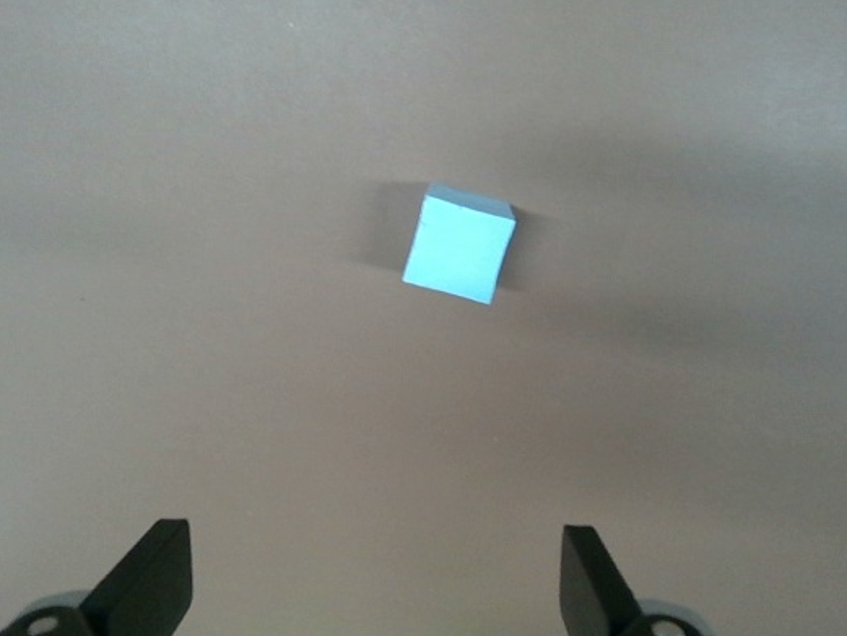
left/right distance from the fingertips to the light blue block right 4.0 centimeters
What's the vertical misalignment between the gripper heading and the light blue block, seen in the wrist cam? up 9.8 centimeters
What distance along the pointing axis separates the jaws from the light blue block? 24.9 centimeters
